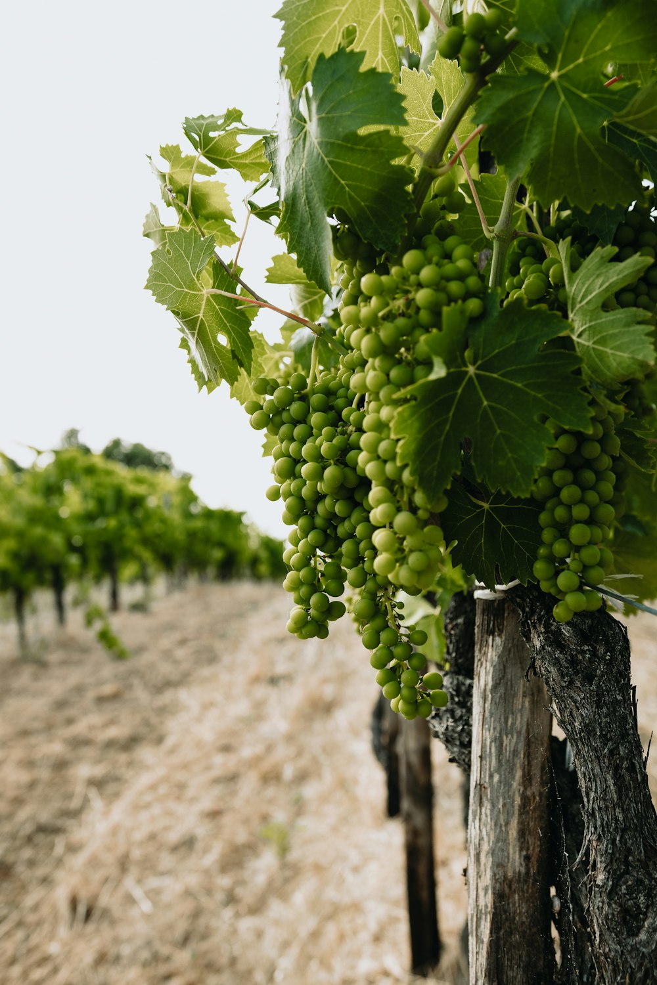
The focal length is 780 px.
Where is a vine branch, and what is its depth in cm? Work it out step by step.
Location: (286, 314)
Edge pixels: (206, 287), (345, 350)
Size in the image = √((345 − 206)² + (350 − 287)²) = 153 px
Real size ≈ 9.6 cm
Distance = focal length × real size ÷ size in the image = 780 × 9.6 ÷ 153 = 48.9 cm
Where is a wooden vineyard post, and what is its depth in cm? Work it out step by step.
Location: (418, 842)
Edge pixels: (412, 720), (424, 974)
Size in the image = √((424 − 412)² + (974 − 720)²) = 254 px
Real size ≈ 46.7 cm
Distance = focal length × real size ÷ size in the image = 780 × 46.7 ÷ 254 = 143.4 cm
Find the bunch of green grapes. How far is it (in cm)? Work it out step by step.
Location: (337, 529)
Edge pixels: (290, 378), (405, 715)
Size in the image = √((405 − 290)² + (715 − 378)²) = 356 px
Real size ≈ 20.4 cm
Distance = focal length × real size ÷ size in the image = 780 × 20.4 ÷ 356 = 44.7 cm
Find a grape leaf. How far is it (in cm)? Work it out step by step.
Location: (339, 163)
Edge pixels: (328, 293), (349, 52)
Size in the image = √((349 − 328)² + (293 − 52)²) = 242 px
Real size ≈ 12.3 cm
Distance = focal length × real size ÷ size in the image = 780 × 12.3 ÷ 242 = 39.6 cm
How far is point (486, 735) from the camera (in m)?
0.548
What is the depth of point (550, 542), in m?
0.432
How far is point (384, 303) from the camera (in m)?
0.382
